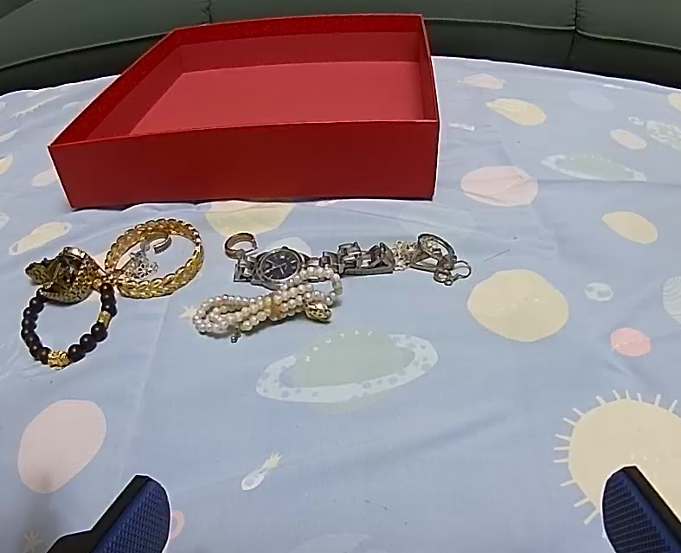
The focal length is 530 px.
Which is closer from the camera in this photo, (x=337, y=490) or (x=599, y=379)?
(x=337, y=490)

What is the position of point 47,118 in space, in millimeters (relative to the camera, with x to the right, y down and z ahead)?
(-288, -158, 451)

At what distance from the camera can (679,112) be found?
40.2 cm

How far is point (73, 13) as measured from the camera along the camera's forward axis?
0.990 metres

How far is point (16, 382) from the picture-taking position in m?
0.224

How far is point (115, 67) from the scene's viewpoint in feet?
3.321

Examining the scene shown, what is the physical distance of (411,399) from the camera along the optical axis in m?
0.206

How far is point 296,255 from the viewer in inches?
10.61

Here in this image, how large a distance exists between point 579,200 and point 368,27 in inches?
10.20

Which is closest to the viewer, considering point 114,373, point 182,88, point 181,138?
point 114,373

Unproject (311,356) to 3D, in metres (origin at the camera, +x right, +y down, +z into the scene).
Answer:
(-0.012, 0.034, 0.226)

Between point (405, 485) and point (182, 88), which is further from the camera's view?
point (182, 88)

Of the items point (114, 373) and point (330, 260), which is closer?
point (114, 373)

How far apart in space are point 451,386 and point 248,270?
11.8 cm

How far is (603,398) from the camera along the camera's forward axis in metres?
0.197

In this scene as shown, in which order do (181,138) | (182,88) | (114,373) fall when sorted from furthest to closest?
(182,88) → (181,138) → (114,373)

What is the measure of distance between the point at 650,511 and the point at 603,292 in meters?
0.181

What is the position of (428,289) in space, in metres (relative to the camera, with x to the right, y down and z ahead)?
(0.042, 0.006, 0.252)

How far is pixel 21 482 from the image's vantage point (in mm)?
184

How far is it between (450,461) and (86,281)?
206 mm

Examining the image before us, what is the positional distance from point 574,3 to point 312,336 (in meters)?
0.946

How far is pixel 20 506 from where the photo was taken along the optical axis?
0.576 feet

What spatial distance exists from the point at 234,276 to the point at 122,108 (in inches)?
8.37
